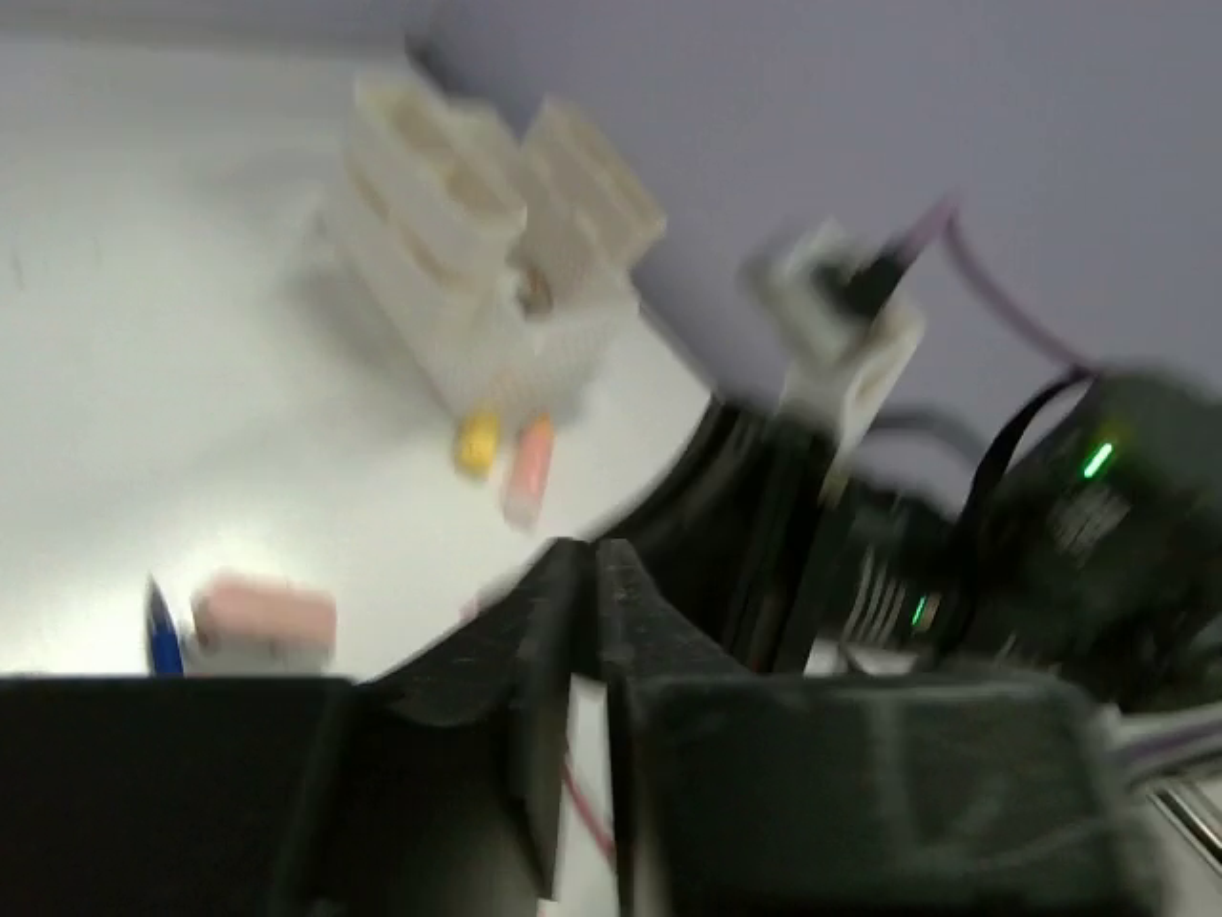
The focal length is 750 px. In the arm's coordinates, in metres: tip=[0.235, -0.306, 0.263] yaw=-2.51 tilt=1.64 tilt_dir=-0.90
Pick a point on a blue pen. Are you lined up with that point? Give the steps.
Blue pen: pixel (163, 639)
Spot straight below the gripper: (264, 866)
Error right in the picture ≈ -0.071 m
Error up in the picture ≈ 0.078 m
Picture right, in the arm's axes = (cos(yaw), sin(yaw)) = (cos(-2.51), sin(-2.51)) = (-0.807, -0.590)
Picture up, in the arm's axes = (-sin(yaw), cos(yaw)) = (0.590, -0.807)
Move = error right × picture right + error up × picture up = -0.071 × (-0.807, -0.590) + 0.078 × (0.590, -0.807) = (0.103, -0.021) m
New position = tip + move = (0.235, -0.306) + (0.103, -0.021) = (0.338, -0.327) m
Length of the move = √(0.103² + (-0.021)²) = 0.105 m
Lined up (within 0.02 m)? 0.105 ≥ 0.02, so no
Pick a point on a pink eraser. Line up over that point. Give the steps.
Pink eraser: pixel (243, 610)
Spot straight below the gripper: (264, 866)
Error right in the picture ≈ -0.045 m
Error up in the picture ≈ 0.085 m
Picture right, in the arm's axes = (cos(yaw), sin(yaw)) = (cos(-2.51), sin(-2.51)) = (-0.807, -0.590)
Picture up, in the arm's axes = (-sin(yaw), cos(yaw)) = (0.590, -0.807)
Move = error right × picture right + error up × picture up = -0.045 × (-0.807, -0.590) + 0.085 × (0.590, -0.807) = (0.086, -0.042) m
New position = tip + move = (0.235, -0.306) + (0.086, -0.042) = (0.321, -0.348) m
Length of the move = √(0.086² + (-0.042)²) = 0.096 m
Already lined up (within 0.02 m)? 0.096 ≥ 0.02, so no
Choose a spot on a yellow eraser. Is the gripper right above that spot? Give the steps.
Yellow eraser: pixel (478, 444)
Spot straight below the gripper: (264, 866)
Error right in the picture ≈ 0.051 m
Error up in the picture ≈ 0.254 m
Picture right, in the arm's axes = (cos(yaw), sin(yaw)) = (cos(-2.51), sin(-2.51)) = (-0.807, -0.590)
Picture up, in the arm's axes = (-sin(yaw), cos(yaw)) = (0.590, -0.807)
Move = error right × picture right + error up × picture up = 0.051 × (-0.807, -0.590) + 0.254 × (0.590, -0.807) = (0.109, -0.235) m
New position = tip + move = (0.235, -0.306) + (0.109, -0.235) = (0.344, -0.541) m
Length of the move = √(0.109² + (-0.235)²) = 0.259 m
Lined up (within 0.02 m)? 0.259 ≥ 0.02, so no
